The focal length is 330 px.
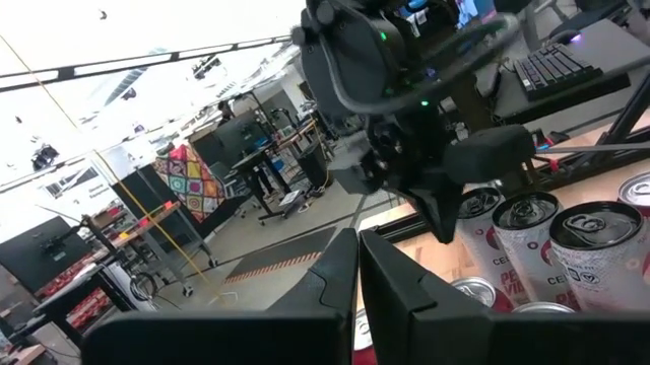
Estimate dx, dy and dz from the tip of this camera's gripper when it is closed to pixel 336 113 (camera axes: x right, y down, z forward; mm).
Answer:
(-4, -73, 133)

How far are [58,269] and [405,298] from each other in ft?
11.161

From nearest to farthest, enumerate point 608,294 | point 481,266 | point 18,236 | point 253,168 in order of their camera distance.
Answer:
point 608,294
point 481,266
point 18,236
point 253,168

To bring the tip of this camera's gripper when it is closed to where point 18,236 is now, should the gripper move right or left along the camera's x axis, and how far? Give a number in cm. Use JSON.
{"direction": "left", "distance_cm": 233.0}

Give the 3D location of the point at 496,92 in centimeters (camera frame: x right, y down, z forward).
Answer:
(52.2, -28.9, 101.4)

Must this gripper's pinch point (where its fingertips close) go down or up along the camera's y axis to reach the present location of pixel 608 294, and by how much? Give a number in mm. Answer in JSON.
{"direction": "down", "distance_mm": 54}

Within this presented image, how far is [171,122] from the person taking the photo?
5.128m

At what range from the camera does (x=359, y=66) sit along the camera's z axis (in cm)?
21.5

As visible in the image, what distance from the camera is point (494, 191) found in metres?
0.337

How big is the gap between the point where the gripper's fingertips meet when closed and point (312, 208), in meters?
4.089

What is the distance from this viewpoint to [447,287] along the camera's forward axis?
67 mm

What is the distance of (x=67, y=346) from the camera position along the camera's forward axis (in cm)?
266.2

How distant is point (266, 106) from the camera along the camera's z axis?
17.244ft

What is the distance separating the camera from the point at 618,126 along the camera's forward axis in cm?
54.1

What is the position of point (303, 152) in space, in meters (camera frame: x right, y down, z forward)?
(-0.361, -0.483, 4.809)

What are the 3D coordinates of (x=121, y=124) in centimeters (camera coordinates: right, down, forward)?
(-302.3, -90.2, 477.5)

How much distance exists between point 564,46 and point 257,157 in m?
3.844

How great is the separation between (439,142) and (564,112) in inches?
29.93

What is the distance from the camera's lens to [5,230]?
363.3 cm

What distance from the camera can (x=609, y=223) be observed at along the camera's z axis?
0.738ft

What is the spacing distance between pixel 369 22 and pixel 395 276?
0.179m

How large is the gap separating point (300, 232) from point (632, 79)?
10.538 feet

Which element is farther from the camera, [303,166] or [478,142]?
[303,166]

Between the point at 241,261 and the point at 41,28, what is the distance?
2.916m

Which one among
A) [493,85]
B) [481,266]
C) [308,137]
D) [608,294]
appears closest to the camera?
[608,294]

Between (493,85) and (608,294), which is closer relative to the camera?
(608,294)
